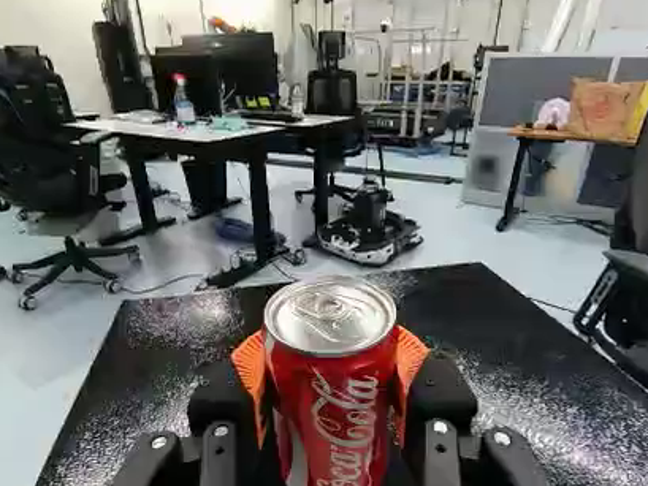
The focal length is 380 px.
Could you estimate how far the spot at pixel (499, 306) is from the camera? 42.3 cm
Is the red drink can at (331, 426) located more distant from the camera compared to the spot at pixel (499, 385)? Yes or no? no
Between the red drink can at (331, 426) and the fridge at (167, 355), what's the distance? 24.5 cm
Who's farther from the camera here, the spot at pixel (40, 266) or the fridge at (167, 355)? the spot at pixel (40, 266)
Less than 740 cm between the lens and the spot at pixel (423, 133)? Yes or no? yes
